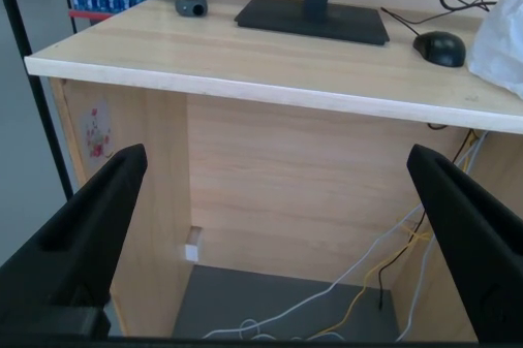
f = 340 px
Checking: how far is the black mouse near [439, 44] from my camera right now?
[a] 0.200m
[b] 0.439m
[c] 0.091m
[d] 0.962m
[b]
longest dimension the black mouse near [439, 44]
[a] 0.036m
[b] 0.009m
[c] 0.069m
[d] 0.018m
[c]
